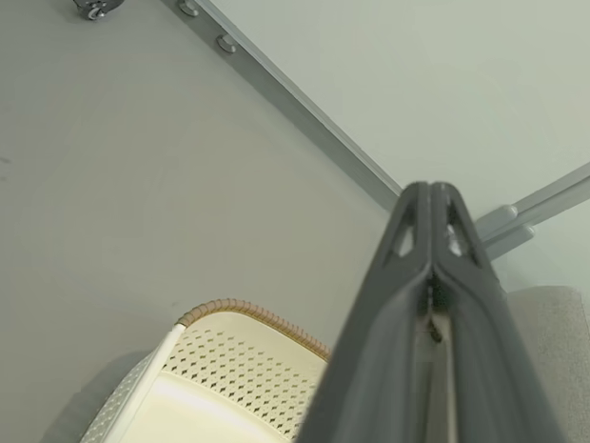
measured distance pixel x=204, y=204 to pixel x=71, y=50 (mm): 267
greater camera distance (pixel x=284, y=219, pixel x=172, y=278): pixel x=284, y=219
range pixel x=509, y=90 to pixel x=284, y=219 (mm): 439
